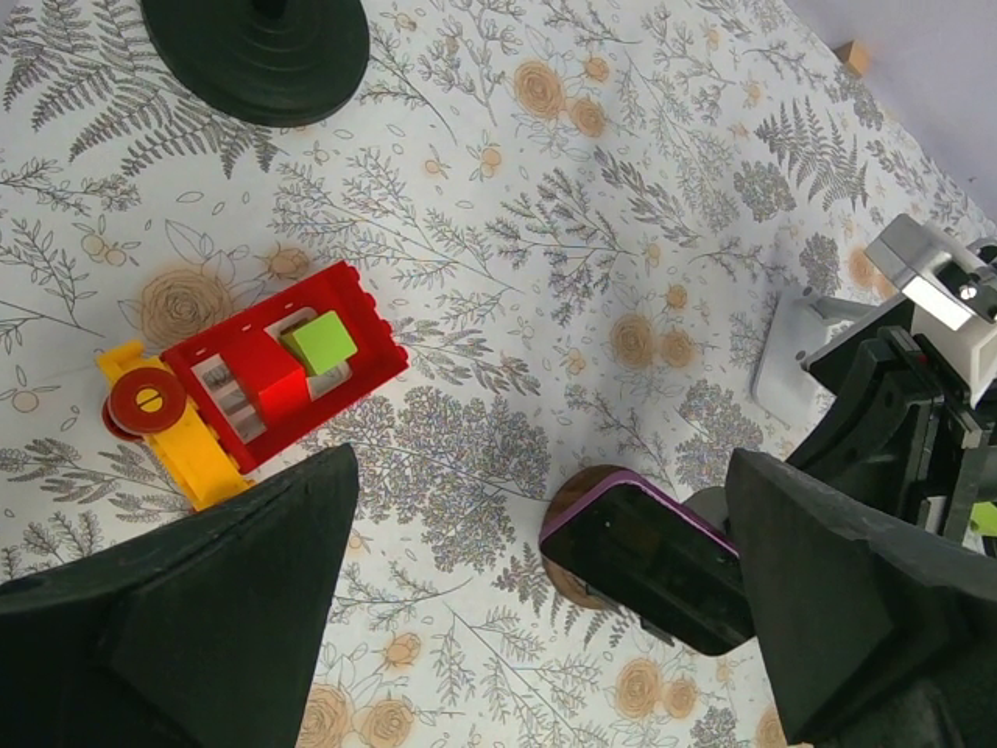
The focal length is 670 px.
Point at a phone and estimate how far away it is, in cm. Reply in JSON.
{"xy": [651, 557], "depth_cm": 34.5}
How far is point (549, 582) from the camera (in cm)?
42.4
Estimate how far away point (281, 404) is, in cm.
32.7
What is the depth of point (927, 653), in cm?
7.2
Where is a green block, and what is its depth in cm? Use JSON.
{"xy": [321, 343], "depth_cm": 33.2}
